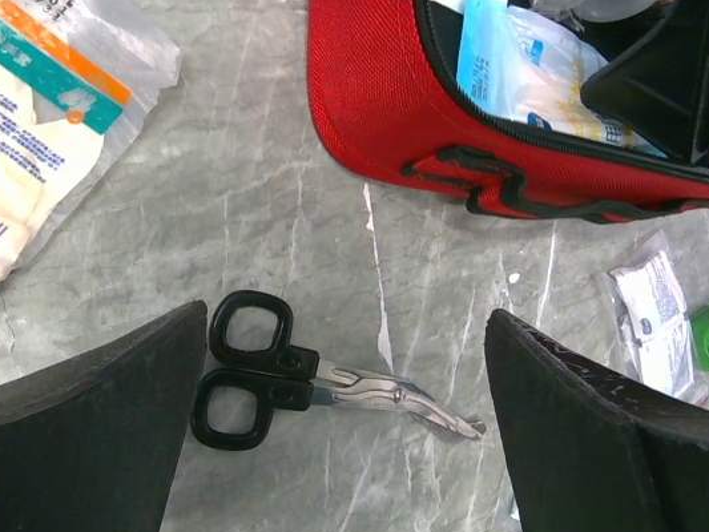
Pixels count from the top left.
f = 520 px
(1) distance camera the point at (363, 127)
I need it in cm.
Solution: Roughly 20.6 centimeters.
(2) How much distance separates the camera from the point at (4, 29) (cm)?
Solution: The camera is 17.7 centimeters from the point at (4, 29).
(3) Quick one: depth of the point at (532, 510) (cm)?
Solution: I'd estimate 10.7 centimeters.
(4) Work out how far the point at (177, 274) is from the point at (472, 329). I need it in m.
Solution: About 0.147 meters, straight-line.
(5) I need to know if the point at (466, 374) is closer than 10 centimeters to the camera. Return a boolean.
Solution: false
